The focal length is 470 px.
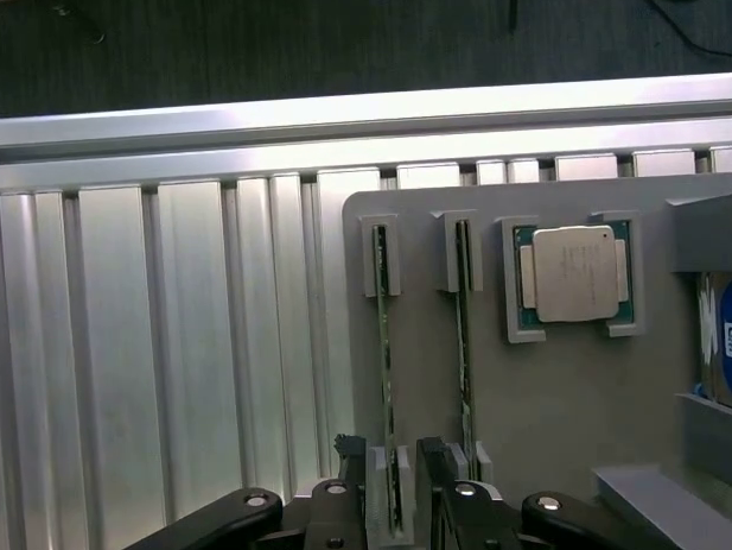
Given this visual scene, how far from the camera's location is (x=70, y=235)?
0.764 feet

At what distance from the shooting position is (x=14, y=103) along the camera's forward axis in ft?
3.46

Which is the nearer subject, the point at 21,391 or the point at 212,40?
the point at 21,391

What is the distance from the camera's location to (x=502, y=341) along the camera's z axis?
0.22 m

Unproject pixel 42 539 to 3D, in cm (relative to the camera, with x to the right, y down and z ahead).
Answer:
(-16.2, 13.3, 23.2)

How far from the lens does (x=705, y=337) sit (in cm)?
21.6

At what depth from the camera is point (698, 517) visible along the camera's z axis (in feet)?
0.60

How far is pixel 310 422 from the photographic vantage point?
0.761 feet

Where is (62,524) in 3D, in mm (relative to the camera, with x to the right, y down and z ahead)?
(-152, 125, 232)

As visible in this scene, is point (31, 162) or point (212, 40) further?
point (212, 40)

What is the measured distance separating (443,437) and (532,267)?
91 millimetres

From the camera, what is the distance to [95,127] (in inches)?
9.07

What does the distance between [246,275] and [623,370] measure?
0.626 ft

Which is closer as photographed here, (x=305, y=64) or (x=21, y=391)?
(x=21, y=391)

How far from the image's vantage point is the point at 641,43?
3.602 ft

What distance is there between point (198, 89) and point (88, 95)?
25.1 centimetres

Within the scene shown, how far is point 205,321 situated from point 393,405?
101 millimetres
